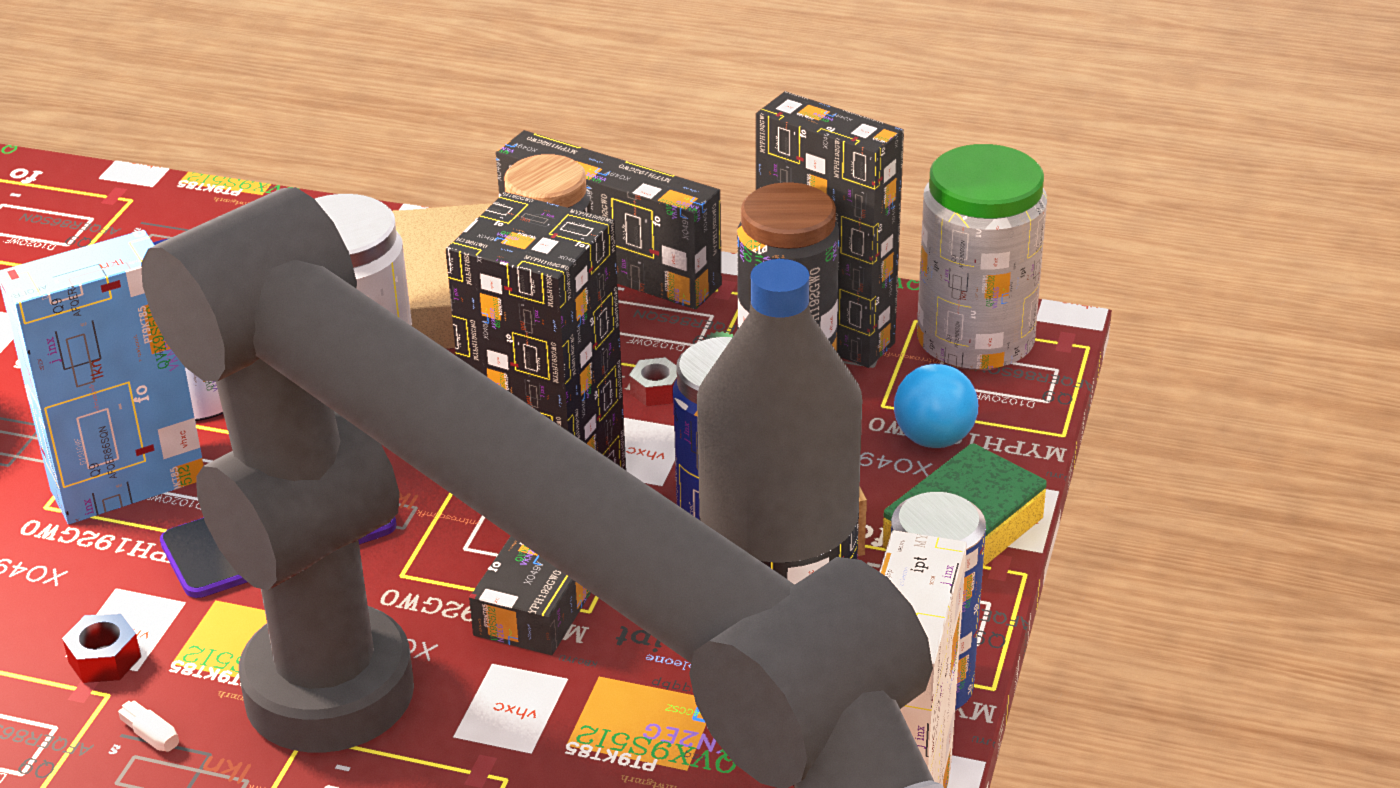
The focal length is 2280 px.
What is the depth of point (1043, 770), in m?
2.518
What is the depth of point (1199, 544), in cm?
281.8
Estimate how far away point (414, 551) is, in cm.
147.2
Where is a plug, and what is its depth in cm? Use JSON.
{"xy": [149, 726], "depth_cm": 133.1}
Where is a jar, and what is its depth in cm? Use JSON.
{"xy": [981, 256], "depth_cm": 155.4}
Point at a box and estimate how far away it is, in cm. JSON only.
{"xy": [525, 601], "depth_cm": 138.2}
